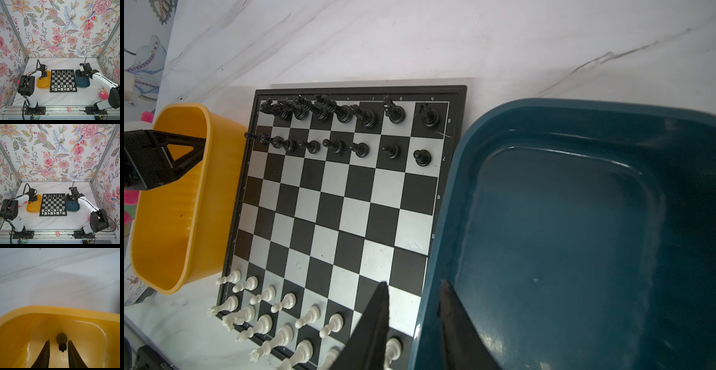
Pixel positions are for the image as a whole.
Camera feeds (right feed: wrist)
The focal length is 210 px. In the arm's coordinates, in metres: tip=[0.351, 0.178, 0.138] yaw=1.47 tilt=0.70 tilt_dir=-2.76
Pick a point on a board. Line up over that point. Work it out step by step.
Board: pixel (335, 205)
Where the gripper would land: (440, 260)
Offset right in the image ~ -0.133 m
Offset up in the image ~ 0.038 m
Image right, in the arm's axes = (cos(yaw), sin(yaw)) = (cos(1.47), sin(1.47)) = (0.101, 0.995)
Image up, in the arm's axes = (-sin(yaw), cos(yaw)) = (-0.995, 0.101)
Move = offset right * image right + offset up * image up = -0.133 * (0.101, 0.995) + 0.038 * (-0.995, 0.101) = (-0.051, -0.128) m
New position = tip + move = (0.351, 0.178) + (-0.051, -0.128) = (0.300, 0.050) m
Distance to move = sqrt((-0.051)**2 + (-0.128)**2) = 0.138 m
Lined up to begin with (within 0.02 m)? 0.138 >= 0.02, so no
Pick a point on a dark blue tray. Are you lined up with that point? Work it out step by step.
Dark blue tray: pixel (540, 105)
Where the gripper would land: (440, 260)
Offset right in the image ~ 0.071 m
Offset up in the image ~ 0.098 m
Image right, in the arm's axes = (cos(yaw), sin(yaw)) = (cos(1.47), sin(1.47)) = (0.101, 0.995)
Image up, in the arm's axes = (-sin(yaw), cos(yaw)) = (-0.995, 0.101)
Move = offset right * image right + offset up * image up = 0.071 * (0.101, 0.995) + 0.098 * (-0.995, 0.101) = (-0.090, 0.081) m
New position = tip + move = (0.351, 0.178) + (-0.090, 0.081) = (0.261, 0.259) m
Distance to move = sqrt((-0.090)**2 + 0.081**2) = 0.121 m
Lined up (within 0.02 m)? 0.121 >= 0.02, so no
